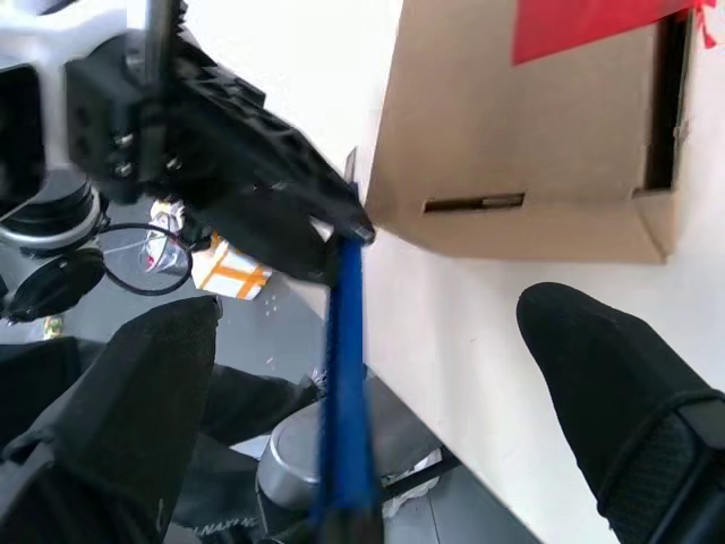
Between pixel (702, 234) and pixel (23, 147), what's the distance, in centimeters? About 23.2 centimeters.
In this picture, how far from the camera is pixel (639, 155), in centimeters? Its depth is about 11.6 centimeters.
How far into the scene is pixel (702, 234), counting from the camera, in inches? 6.1 inches from the camera.
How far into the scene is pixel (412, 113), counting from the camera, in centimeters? Approximately 17.7 centimeters.
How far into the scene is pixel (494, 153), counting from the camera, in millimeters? Somewhere near 148 millimeters.
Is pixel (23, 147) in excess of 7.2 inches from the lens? No
